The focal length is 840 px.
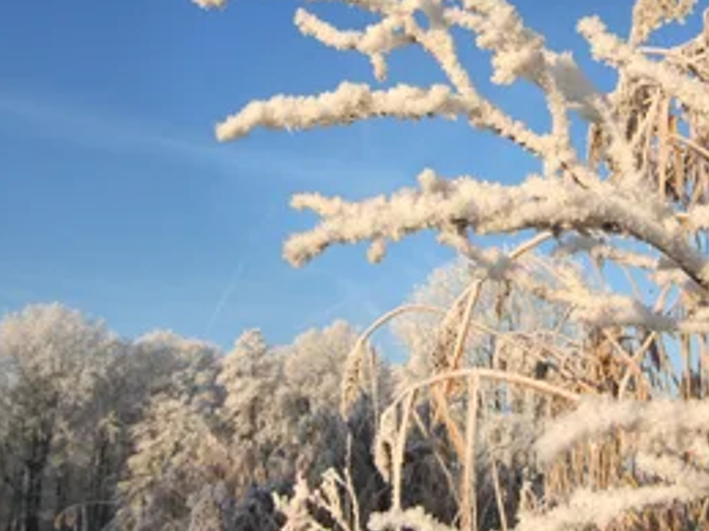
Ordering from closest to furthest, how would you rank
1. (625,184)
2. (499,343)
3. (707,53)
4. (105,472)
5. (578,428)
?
(578,428) < (625,184) < (707,53) < (499,343) < (105,472)

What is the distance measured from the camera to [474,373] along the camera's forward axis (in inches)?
41.1

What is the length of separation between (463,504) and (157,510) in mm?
7315

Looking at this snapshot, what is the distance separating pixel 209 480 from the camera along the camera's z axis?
7.88 m

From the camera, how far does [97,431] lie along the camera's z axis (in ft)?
123

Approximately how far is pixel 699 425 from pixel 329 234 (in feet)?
0.99

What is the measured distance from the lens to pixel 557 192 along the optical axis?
604 millimetres

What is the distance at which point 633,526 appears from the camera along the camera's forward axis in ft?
5.46

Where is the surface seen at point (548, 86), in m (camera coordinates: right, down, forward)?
(0.17, -0.16, 0.72)

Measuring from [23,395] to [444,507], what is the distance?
36.4 m

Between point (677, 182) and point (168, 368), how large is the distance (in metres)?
40.8

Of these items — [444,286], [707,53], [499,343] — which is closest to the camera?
[707,53]

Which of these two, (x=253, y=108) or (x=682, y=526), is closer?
(x=253, y=108)

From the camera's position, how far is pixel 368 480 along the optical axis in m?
6.82

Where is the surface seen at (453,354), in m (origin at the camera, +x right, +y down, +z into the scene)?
(0.18, 0.16, 1.55)

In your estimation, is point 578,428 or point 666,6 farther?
point 666,6

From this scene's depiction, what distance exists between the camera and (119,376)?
39789mm

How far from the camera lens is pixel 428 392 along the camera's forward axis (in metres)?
1.64

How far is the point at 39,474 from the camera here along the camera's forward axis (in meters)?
39.3

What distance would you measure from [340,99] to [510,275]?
22 centimetres

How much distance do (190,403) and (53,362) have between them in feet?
95.9

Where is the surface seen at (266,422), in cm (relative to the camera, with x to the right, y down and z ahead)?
(-84, 154, 879)

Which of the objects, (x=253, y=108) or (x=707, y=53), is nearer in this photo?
(x=253, y=108)
